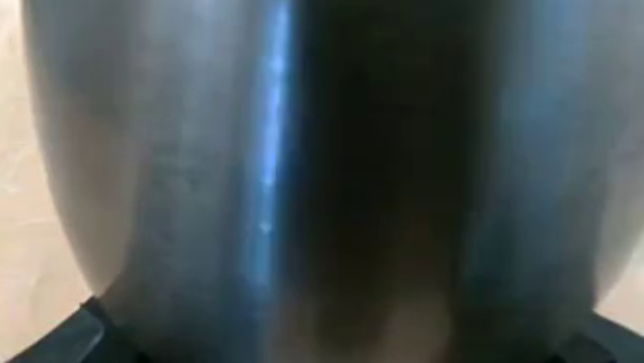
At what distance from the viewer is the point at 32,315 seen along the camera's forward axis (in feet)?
0.524

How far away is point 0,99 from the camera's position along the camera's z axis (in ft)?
0.713

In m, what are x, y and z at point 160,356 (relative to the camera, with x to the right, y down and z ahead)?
(-0.018, 0.019, 0.066)

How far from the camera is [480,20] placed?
0.046 m

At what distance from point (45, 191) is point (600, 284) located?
0.554ft

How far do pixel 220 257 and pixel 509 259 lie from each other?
1.00 inches

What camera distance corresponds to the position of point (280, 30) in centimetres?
4.6

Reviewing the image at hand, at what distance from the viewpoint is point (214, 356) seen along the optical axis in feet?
0.204

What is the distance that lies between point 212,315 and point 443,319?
0.021m

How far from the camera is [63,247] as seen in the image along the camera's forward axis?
0.176 metres

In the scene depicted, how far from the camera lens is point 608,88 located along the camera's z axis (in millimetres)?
53

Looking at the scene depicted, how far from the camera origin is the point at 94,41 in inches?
2.01

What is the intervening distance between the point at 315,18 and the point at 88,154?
26mm

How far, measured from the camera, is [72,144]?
0.191 feet

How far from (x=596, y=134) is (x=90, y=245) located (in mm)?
49

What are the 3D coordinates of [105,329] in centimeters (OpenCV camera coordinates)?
(-2.4, 1.7, 6.8)

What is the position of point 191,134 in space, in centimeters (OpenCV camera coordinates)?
(-1.1, -0.4, 5.1)

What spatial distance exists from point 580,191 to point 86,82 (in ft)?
0.145
